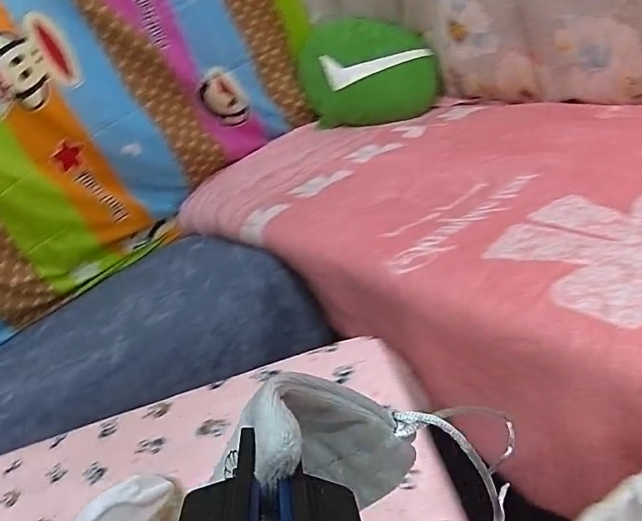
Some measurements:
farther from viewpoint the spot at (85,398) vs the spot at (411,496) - The spot at (85,398)
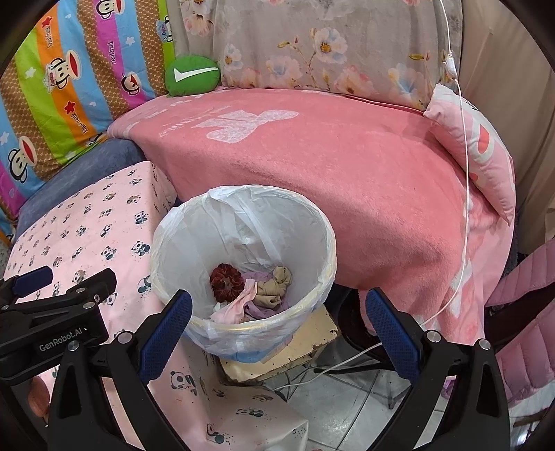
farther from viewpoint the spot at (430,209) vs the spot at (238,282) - The spot at (238,282)
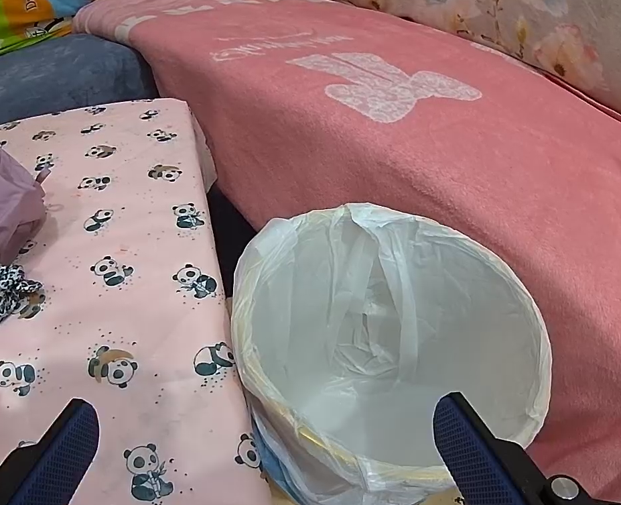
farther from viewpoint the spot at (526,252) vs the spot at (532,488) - The spot at (526,252)
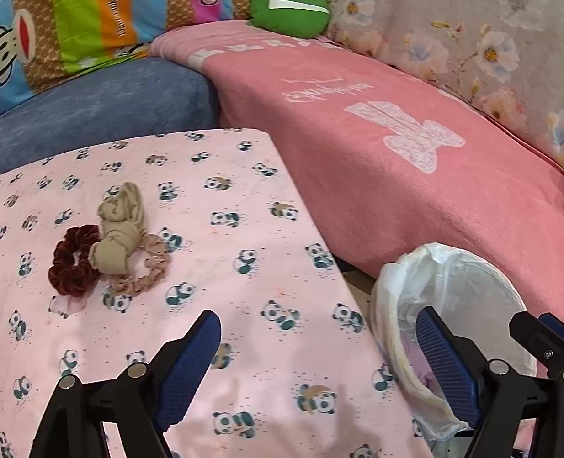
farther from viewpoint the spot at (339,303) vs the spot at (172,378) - The spot at (339,303)
